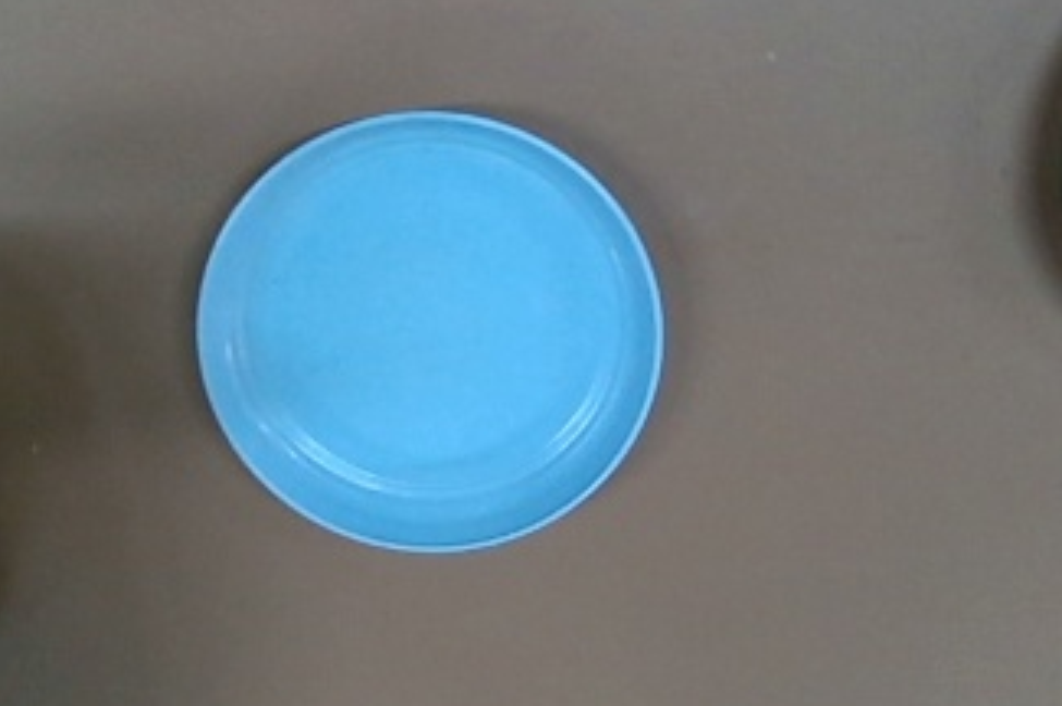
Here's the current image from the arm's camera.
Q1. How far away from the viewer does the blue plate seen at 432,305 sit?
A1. About 55.6 centimetres

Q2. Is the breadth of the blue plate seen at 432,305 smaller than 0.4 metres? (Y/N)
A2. Y

